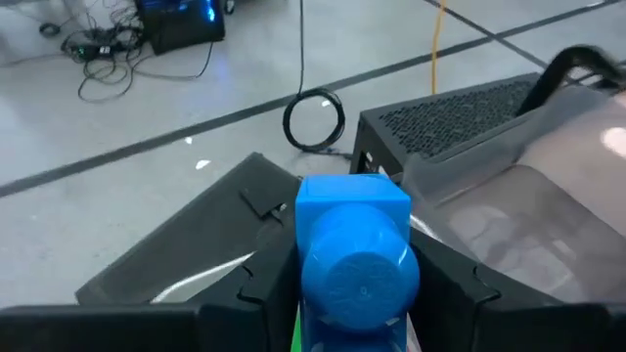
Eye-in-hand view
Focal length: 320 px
Tell me how far into the scene the blue block @ <354, 248> sits, measured from the camera.
[A] 12 cm
[B] 5 cm
[C] 18 cm
[D] 8 cm
Answer:
D
Straight-line distance, the point at <103, 148> to the blue block @ <354, 248>?
[A] 290 cm
[B] 170 cm
[C] 842 cm
[D] 494 cm
Answer:
B
For the point at <421, 28> and the point at <334, 113>, whose distance to the camera is larger?
[A] the point at <421, 28>
[B] the point at <334, 113>
Answer:
A
Is it the case that the point at <103, 148> is closer to the camera than the point at <469, 35>?
[A] No
[B] Yes
Answer:
B
how far apart the point at <118, 133> and the point at <469, 35>
[A] 883 cm
[B] 236 cm
[C] 456 cm
[D] 122 cm
Answer:
B
So how far is the point at <246, 161> from the point at <421, 28>?
[A] 99 cm
[B] 215 cm
Answer:
B
